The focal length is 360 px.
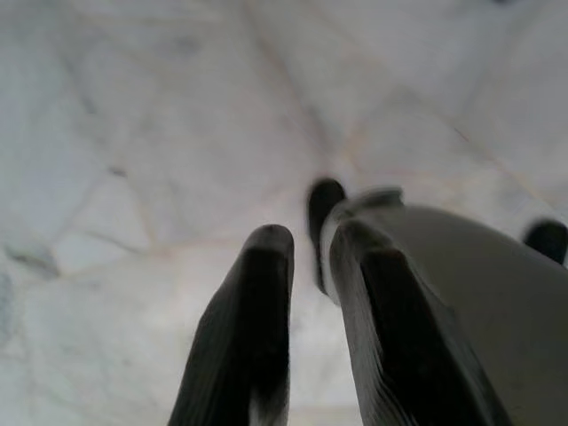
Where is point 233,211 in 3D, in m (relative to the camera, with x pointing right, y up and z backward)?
(-0.097, 0.000, -0.653)

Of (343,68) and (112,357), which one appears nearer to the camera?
(343,68)

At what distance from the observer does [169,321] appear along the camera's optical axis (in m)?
0.682

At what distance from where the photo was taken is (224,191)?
651 millimetres

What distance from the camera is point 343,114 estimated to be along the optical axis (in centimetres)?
62.2

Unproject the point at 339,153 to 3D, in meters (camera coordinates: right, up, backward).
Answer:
(0.090, 0.101, -0.627)

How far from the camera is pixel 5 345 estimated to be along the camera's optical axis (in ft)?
2.397

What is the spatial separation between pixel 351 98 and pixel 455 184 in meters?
0.230

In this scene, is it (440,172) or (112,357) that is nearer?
(440,172)

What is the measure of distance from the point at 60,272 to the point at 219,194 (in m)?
0.354

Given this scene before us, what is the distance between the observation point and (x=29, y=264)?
0.702 metres

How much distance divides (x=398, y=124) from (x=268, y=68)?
244 mm

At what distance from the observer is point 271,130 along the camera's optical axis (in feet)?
2.084

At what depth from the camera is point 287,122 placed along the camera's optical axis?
632 millimetres

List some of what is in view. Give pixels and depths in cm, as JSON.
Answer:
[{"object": "pale marble floor", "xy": [134, 134], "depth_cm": 66.0}]

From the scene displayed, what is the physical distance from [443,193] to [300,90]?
302 mm

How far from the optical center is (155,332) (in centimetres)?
68.7
